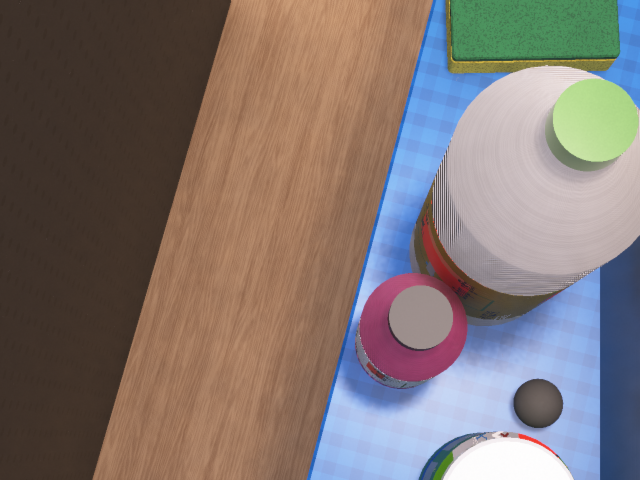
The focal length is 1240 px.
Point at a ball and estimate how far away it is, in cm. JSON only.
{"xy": [538, 403], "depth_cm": 70.0}
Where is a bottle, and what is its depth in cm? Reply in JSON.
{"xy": [531, 192], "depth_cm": 47.3}
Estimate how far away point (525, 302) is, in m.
0.610
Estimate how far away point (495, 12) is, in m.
0.734
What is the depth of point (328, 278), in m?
1.607
